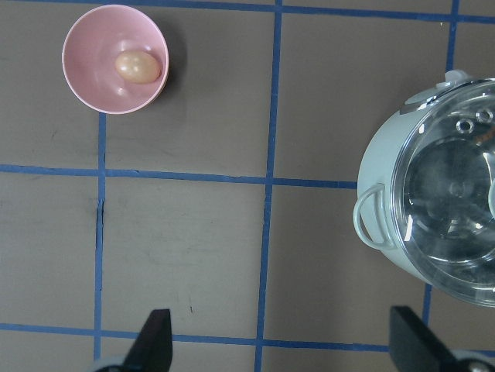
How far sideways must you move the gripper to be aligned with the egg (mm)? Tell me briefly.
156 mm to the left, roughly.
